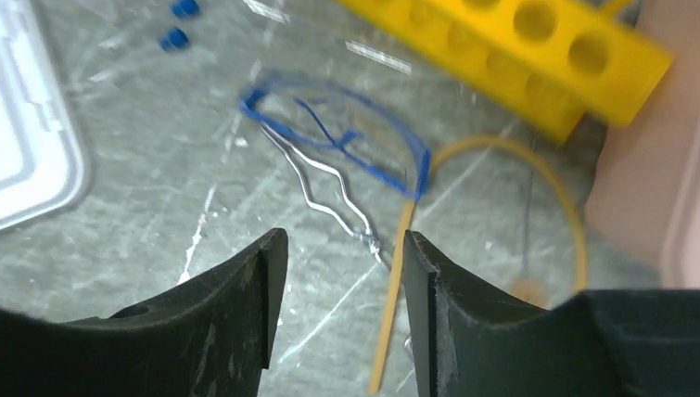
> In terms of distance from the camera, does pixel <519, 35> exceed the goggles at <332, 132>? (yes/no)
No
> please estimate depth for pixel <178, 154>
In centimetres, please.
32.0 centimetres
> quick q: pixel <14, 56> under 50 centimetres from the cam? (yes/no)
Yes
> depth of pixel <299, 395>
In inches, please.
12.6 inches
